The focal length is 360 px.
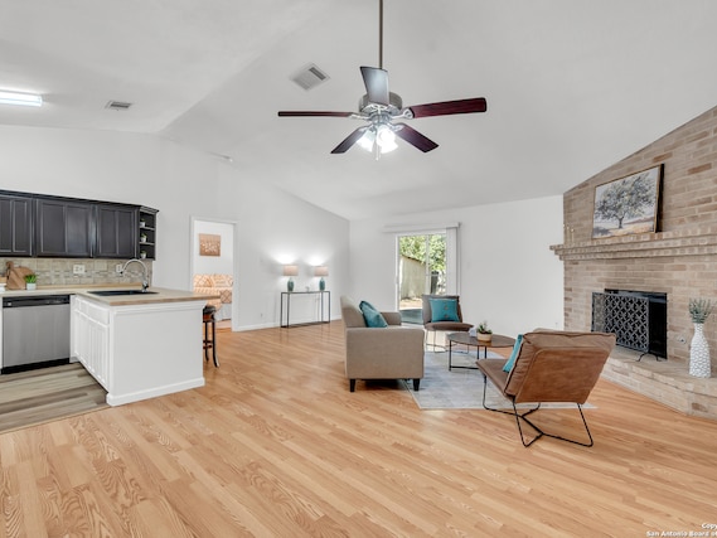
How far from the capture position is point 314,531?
1.70 meters

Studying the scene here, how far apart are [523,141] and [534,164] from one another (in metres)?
0.58

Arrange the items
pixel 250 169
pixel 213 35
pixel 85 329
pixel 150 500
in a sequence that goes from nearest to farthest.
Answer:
pixel 150 500
pixel 213 35
pixel 85 329
pixel 250 169

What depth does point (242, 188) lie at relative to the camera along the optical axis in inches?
271

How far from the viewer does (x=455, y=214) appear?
677 centimetres

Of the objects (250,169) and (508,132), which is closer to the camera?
(508,132)

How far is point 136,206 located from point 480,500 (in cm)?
543

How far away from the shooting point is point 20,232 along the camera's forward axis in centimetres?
422

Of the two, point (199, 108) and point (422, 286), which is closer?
point (199, 108)

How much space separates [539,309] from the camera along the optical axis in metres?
5.67

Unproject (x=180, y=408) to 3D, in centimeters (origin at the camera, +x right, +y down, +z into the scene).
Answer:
(-154, 121, 309)

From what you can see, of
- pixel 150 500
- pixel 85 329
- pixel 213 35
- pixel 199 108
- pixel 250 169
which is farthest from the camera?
pixel 250 169

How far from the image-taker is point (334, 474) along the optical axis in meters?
2.16

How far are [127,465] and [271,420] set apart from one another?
3.28ft

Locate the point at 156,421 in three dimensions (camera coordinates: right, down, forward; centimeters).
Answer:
(-161, 121, 284)

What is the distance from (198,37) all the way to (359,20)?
1.34 metres

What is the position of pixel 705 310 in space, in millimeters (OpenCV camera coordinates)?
(3070, 368, 3262)

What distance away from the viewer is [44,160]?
4617 millimetres

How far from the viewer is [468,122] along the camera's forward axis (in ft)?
13.7

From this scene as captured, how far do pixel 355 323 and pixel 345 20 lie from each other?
2758 millimetres

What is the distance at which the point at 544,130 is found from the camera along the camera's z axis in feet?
13.4

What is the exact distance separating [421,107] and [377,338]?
2.06 metres
